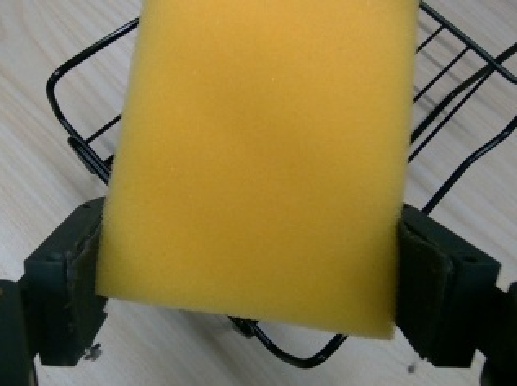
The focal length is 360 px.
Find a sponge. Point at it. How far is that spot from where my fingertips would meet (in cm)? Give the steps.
Where the fingertips would meet: pixel (237, 215), depth ≈ 11.2 cm
Sponge: pixel (255, 201), depth ≈ 8.0 cm
Ahead = object depth − fingertip depth = 8.0 − 11.2 = -3.2 cm
Right of the fingertips ≈ 0.1 cm
Down from the fingertips ≈ -0.5 cm
Straight-line distance = √(ahead² + right² + down²) = √((-3.2)² + 0.1² + (-0.5)²) = 3.2 cm
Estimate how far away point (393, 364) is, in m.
0.17
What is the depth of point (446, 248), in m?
0.07
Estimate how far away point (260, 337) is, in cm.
13.8
